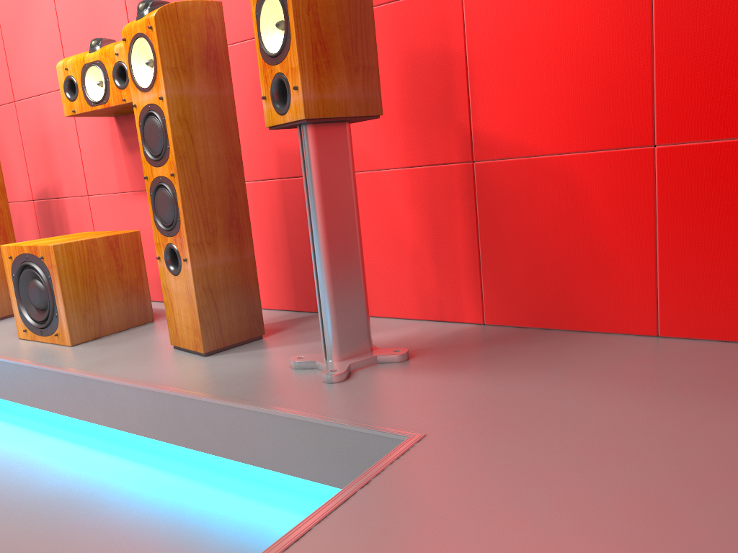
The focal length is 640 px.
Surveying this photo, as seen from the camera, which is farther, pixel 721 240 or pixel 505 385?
pixel 721 240

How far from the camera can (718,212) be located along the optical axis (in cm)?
156

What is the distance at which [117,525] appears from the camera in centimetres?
150

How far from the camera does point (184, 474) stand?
5.66 ft

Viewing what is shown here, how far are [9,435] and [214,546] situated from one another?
1152 mm

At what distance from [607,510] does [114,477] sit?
134 centimetres

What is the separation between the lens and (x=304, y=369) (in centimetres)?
172

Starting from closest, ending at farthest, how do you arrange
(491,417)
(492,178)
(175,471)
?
1. (491,417)
2. (175,471)
3. (492,178)

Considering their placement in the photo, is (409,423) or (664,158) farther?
(664,158)

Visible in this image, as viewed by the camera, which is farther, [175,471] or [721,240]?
[175,471]

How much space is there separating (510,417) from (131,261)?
1.66 meters

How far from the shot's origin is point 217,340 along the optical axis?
1.96 meters

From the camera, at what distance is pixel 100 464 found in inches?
72.4

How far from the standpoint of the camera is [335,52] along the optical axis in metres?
1.52

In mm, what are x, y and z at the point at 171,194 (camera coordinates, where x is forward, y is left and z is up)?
(1865, 577, 239)

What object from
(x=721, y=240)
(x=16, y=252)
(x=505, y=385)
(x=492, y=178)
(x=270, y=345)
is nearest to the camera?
(x=505, y=385)

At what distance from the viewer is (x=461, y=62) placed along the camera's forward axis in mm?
1854

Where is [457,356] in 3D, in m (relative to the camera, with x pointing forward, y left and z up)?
(1.71, -0.24, -0.21)

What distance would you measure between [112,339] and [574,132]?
5.50ft

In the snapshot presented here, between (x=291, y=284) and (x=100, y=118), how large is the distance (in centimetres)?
126

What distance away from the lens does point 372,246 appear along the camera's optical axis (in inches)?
85.2

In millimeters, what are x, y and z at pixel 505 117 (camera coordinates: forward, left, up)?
(1813, -387, 451)

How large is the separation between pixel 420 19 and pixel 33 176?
7.66ft
